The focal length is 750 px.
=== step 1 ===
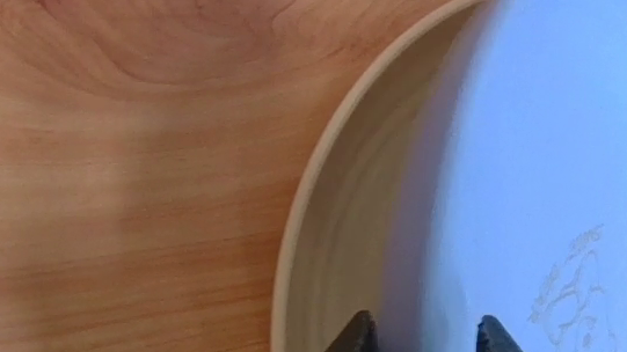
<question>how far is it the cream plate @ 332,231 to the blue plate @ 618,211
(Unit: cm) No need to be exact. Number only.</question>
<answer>8</answer>
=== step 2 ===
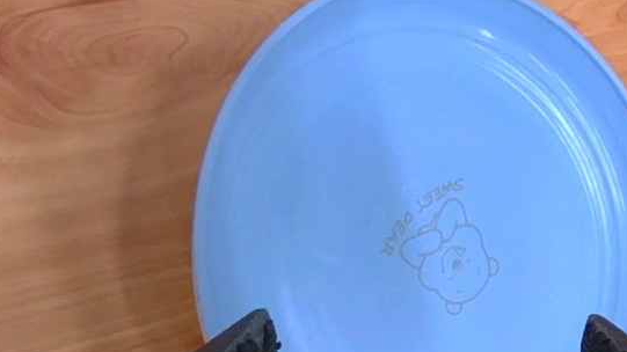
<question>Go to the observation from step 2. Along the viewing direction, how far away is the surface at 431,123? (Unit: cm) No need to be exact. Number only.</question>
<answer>29</answer>
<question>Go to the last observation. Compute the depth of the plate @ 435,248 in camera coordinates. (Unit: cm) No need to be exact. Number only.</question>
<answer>28</answer>
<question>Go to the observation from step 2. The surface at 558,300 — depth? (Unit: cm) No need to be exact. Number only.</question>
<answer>30</answer>
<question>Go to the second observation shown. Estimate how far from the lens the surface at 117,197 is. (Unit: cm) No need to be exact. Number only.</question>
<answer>26</answer>
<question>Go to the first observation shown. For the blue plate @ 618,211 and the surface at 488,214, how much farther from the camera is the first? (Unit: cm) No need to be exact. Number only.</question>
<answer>3</answer>
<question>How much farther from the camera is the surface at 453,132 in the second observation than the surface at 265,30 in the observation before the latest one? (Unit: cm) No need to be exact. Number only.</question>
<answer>9</answer>
